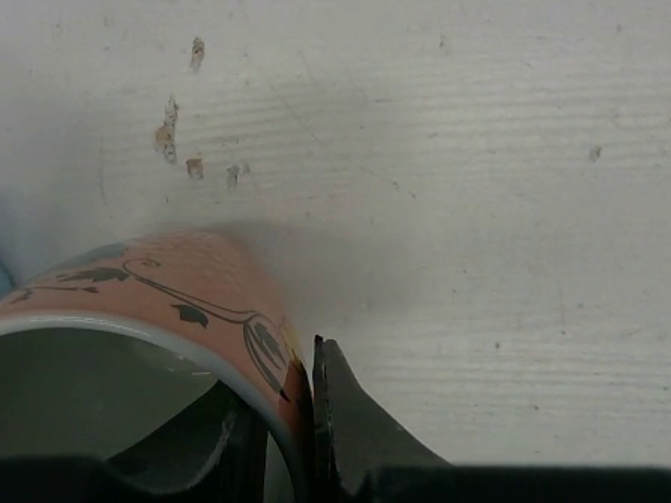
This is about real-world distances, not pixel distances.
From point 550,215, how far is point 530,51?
5.3cm

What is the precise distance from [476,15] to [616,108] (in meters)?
0.05

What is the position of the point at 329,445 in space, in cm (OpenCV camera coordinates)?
(-0.1, 2.8, 8.4)

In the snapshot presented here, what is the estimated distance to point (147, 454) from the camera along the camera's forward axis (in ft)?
0.25

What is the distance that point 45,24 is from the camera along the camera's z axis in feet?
0.65

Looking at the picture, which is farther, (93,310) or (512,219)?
(512,219)

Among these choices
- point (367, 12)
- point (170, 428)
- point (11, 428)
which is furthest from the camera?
point (367, 12)

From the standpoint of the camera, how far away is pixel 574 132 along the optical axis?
7.61 inches

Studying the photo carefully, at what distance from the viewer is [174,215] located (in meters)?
0.21

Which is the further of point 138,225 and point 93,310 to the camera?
point 138,225

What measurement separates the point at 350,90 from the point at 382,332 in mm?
84

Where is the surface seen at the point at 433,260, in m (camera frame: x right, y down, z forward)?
(0.034, 0.003, 0.203)

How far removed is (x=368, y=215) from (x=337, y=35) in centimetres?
5.9

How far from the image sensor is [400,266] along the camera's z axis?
0.20m

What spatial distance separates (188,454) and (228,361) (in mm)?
30

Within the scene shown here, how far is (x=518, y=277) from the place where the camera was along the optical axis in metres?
0.20

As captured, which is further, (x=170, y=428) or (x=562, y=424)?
(x=562, y=424)

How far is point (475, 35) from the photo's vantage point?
19.0 centimetres

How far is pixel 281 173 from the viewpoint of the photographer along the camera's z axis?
202 mm

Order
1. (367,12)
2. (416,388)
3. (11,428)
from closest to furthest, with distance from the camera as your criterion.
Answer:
(11,428)
(367,12)
(416,388)

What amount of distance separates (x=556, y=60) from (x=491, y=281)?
0.07m

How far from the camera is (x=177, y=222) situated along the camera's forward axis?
0.680 feet

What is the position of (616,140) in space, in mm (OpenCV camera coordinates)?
(91, -36, 193)
